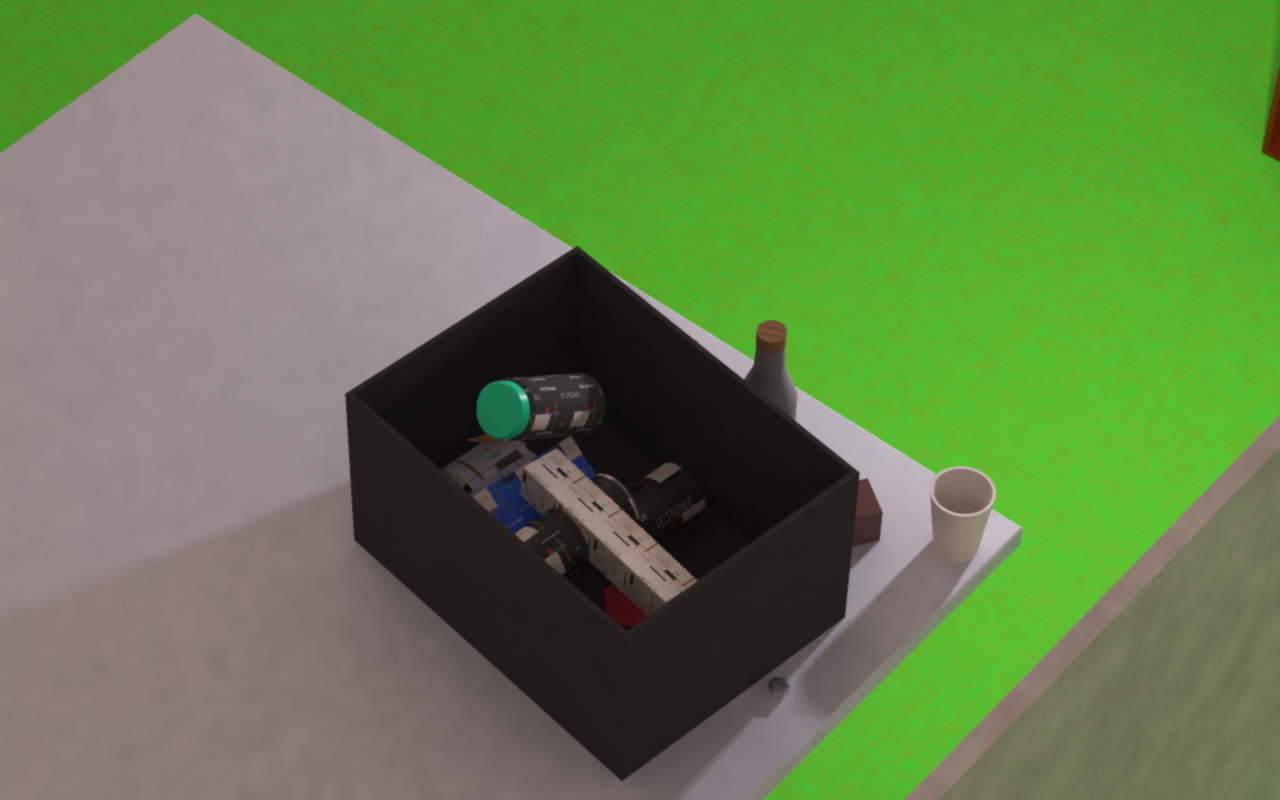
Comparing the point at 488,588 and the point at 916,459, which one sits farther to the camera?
the point at 916,459

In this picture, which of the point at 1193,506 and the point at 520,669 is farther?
the point at 520,669

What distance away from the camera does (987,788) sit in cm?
284.7

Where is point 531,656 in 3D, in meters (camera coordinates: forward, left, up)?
(3.439, 0.104, -0.245)

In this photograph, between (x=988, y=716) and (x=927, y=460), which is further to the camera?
(x=927, y=460)

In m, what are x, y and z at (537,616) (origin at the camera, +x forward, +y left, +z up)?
(3.383, 0.096, -0.204)

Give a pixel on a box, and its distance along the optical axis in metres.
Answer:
(606, 532), 3.391 metres

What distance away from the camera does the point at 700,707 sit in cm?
345.5

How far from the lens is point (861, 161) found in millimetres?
5159

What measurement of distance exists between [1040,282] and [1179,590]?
2.043 m

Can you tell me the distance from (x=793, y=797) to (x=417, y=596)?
97.9cm

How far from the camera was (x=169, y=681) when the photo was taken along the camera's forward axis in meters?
3.496

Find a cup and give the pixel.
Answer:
(960, 512)

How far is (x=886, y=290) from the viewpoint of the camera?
4.989m

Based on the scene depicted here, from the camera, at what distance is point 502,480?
3.463 m

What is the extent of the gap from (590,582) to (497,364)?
23.8 cm

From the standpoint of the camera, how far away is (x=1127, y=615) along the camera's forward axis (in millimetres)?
2910

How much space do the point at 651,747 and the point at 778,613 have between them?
17.7 centimetres

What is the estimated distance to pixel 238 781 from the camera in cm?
341.9
